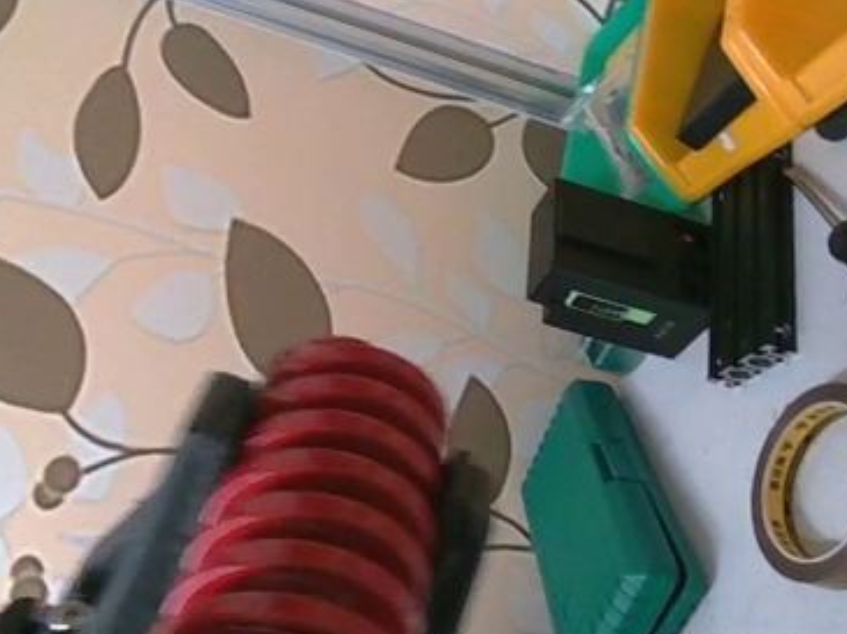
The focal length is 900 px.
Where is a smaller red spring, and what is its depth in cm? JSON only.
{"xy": [295, 609], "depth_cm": 9.8}
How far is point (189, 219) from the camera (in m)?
0.725
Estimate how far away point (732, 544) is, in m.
0.519
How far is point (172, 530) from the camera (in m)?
0.121
